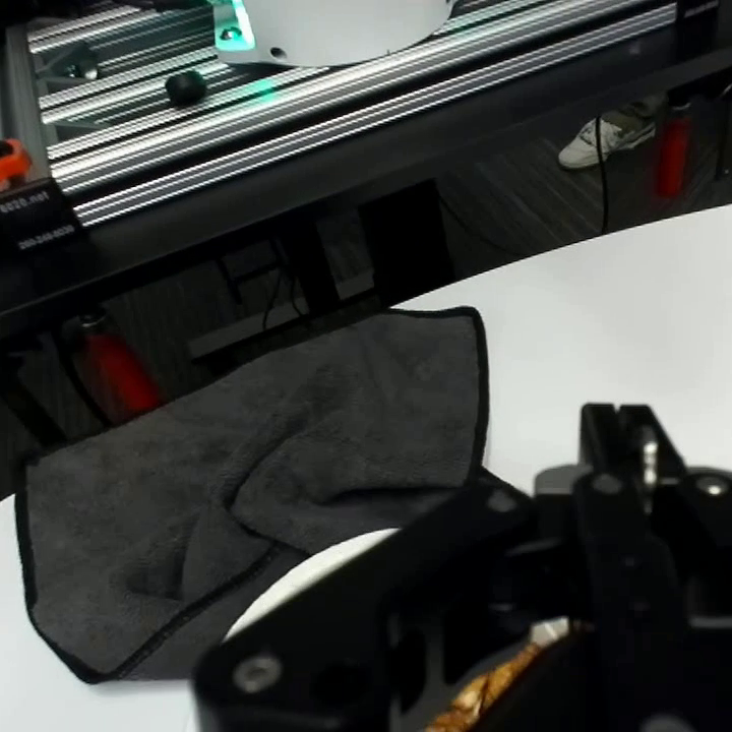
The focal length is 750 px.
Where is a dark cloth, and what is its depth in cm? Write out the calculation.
Position in the image: (324, 443)
Opposite edges: (27, 605), (486, 397)
Span in pixels = √((486 − 27)² + (605 − 397)²) = 504 px
True span ≈ 25.9 cm
Distance = focal length × true span / span in pixels = 750 × 25.9 / 504 = 38.5 cm
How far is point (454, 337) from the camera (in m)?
0.474
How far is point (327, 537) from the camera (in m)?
0.345
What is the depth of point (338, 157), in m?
0.484
